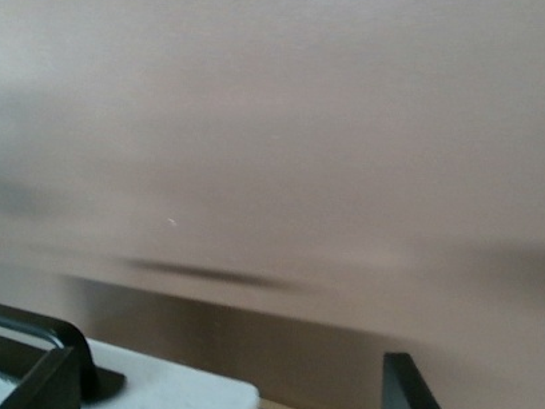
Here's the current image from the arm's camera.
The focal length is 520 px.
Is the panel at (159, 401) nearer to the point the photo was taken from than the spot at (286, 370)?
yes
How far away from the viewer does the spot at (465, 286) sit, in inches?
12.0 inches
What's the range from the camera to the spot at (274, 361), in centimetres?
40.1 centimetres
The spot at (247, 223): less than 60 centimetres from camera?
yes
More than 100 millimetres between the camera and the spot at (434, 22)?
yes
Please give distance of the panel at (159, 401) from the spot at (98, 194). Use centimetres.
23.9 centimetres
